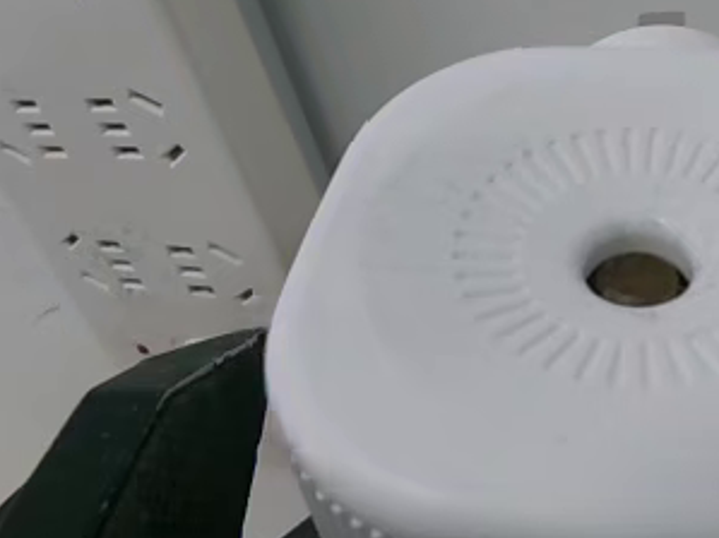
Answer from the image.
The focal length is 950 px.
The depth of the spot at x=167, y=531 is 3 in.
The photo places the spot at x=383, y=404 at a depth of 3 in.
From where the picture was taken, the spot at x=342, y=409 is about 3 in away.
